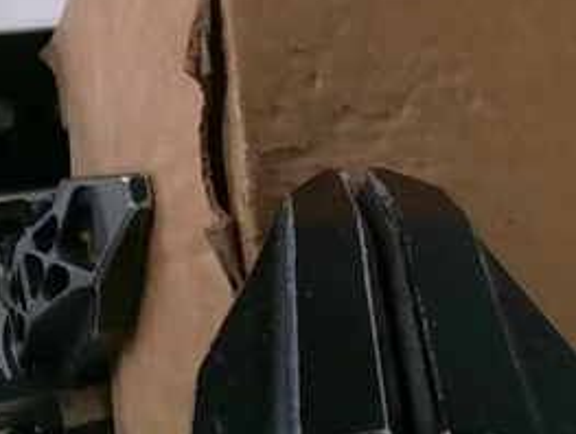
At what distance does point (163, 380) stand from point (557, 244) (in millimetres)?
62

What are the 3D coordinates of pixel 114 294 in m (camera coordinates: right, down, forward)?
(-0.027, 0.012, 0.137)

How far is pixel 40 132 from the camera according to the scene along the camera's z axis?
0.681 ft

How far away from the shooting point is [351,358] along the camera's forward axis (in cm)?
6.5

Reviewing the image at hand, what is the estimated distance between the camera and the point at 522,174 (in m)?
0.12

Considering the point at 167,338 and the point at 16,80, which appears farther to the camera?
the point at 16,80

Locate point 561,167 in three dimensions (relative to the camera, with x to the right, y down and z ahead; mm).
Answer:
(38, -7, 118)

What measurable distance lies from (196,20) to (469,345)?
0.06 m

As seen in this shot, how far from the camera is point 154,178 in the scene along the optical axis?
124 millimetres

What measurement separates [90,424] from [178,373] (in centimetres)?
5.2

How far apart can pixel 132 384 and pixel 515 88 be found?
8.2cm

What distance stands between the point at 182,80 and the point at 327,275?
0.152 feet

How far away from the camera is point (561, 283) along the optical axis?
11.6 centimetres

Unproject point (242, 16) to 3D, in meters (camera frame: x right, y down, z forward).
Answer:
(-0.006, -0.024, 0.101)

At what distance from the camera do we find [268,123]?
4.02 inches

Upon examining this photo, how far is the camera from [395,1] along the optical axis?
111 mm

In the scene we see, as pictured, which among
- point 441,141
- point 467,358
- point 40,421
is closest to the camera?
point 467,358

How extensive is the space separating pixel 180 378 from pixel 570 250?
0.188 feet

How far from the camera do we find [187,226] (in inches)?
4.47

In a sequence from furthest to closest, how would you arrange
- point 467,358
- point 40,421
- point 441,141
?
point 40,421
point 441,141
point 467,358

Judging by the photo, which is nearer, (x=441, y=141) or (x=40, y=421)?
(x=441, y=141)

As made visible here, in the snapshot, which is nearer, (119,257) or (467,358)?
(467,358)

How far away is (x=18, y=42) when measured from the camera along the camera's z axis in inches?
8.01
